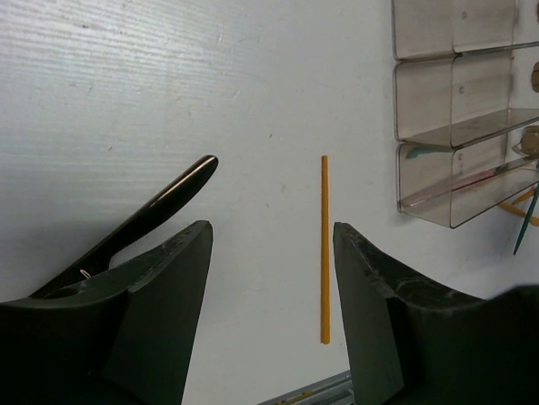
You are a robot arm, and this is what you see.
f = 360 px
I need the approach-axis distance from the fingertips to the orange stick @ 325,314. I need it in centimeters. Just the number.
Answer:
4.6
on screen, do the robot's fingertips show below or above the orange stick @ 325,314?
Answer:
above
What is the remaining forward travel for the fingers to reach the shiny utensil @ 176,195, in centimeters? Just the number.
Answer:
6.9
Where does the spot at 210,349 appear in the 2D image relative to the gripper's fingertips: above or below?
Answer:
below
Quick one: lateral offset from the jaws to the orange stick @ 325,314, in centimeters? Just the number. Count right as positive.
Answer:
4.6
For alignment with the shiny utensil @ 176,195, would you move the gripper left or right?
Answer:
left
